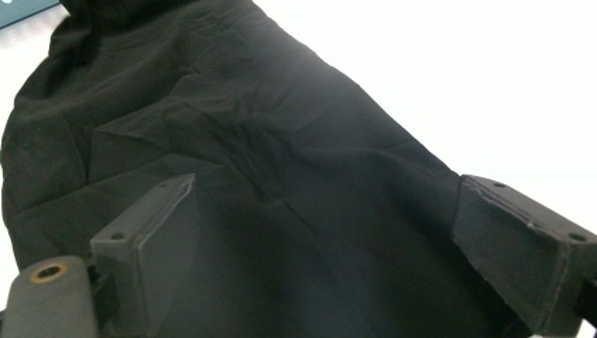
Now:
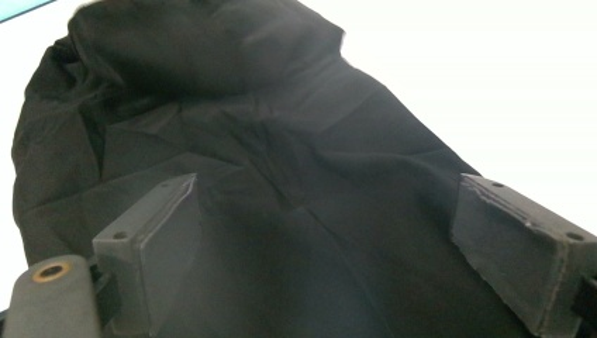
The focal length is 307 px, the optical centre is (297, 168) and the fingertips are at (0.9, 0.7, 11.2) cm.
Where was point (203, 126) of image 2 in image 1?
[186, 129]
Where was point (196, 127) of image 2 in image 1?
[179, 130]
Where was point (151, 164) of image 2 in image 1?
[137, 165]
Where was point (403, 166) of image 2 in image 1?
[374, 159]
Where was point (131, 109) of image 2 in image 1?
[117, 114]
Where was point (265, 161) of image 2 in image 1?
[244, 159]
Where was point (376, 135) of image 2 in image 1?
[349, 132]
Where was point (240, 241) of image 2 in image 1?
[220, 236]
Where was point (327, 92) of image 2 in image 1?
[304, 92]
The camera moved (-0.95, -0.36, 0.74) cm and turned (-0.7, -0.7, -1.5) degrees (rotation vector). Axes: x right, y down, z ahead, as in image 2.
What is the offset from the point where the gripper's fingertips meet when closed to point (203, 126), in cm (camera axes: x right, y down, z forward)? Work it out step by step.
In image 1: (186, 129)
Lens distortion: small
Without the rotation = (186, 129) rotated by (0.7, 0.7, 1.5) degrees = (191, 123)
Shift in x = 191 - 203 = -12 px
Pixels from centre = 191 - 297 = -106 px
Depth = (focal length · move right - pixels from centre · move ahead) / shift = (307 · (-0.95) - (-106) · 0.74) / (-12) = (-291.65 - (-78.44)) / (-12) = -213.21 / (-12) = 17.8 cm
Right of the camera = (x - centre x) · depth / focal length = (203 - 297) · 17.8 / 307 = -5.5 cm
Down from the camera = (y - centre y) · depth / focal length = (126 - 168) · 17.8 / 307 = -2.4 cm
Offset = (right, down, depth) - fingertips = (-5.5, -2.4, 17.8) - (0.9, 0.7, 11.2) = (-6.4, -3.1, 6.6) cm
If I closed now, would that point be between the fingertips? no
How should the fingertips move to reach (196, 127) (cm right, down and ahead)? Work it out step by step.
In image 1: (179, 130)
Lens distortion: small
Without the rotation = (179, 130) rotated by (0.7, 0.7, 1.5) degrees = (184, 123)
Shift in x = 184 - 196 = -12 px
Pixels from centre = 184 - 297 = -113 px
Depth = (focal length · move right - pixels from centre · move ahead) / shift = (307 · (-0.95) - (-113) · 0.74) / (-12) = (-291.65 - (-83.62)) / (-12) = -208.03 / (-12) = 17.3 cm
Right of the camera = (x - centre x) · depth / focal length = (196 - 297) · 17.3 / 307 = -5.7 cm
Down from the camera = (y - centre y) · depth / focal length = (127 - 168) · 17.3 / 307 = -2.3 cm
Offset = (right, down, depth) - fingertips = (-5.7, -2.3, 17.3) - (0.9, 0.7, 11.2) = (-6.6, -3.0, 6.1) cm
If I closed now, would that point be between the fingertips? no
